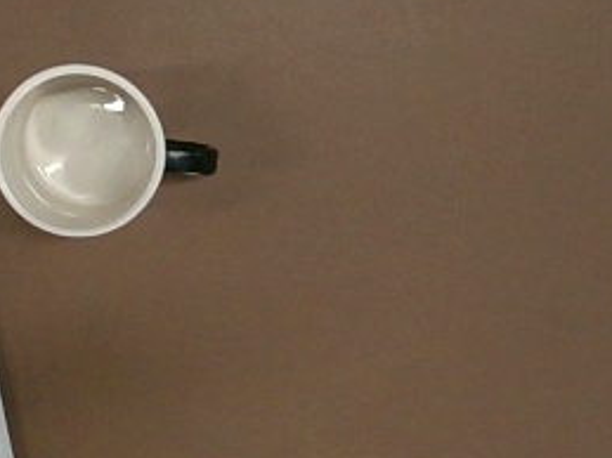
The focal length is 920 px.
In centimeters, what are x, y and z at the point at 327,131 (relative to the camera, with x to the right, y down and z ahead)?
(1.2, -6.3, 58.8)

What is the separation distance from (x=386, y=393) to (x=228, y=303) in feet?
0.402

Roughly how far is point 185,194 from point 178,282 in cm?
5.7

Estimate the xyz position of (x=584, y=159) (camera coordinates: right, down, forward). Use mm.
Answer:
(178, -45, 616)

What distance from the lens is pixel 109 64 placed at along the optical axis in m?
0.562

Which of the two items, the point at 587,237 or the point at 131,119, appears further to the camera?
the point at 587,237

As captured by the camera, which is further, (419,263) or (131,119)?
(419,263)

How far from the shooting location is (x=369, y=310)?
24.10 inches

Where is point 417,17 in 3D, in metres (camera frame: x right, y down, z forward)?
(0.068, -0.133, 0.585)

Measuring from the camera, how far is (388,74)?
1.929 ft

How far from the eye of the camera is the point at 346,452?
627mm

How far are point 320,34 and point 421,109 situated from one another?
81mm

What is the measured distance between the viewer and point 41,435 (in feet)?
1.950

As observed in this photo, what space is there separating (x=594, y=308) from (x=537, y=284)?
42mm

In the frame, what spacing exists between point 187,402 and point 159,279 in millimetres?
85

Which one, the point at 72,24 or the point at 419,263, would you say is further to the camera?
the point at 419,263

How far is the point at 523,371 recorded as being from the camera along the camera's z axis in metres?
0.635

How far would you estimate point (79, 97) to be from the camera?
0.561 meters

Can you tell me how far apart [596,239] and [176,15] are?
0.310m

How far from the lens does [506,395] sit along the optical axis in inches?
25.03

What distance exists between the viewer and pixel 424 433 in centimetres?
63.2
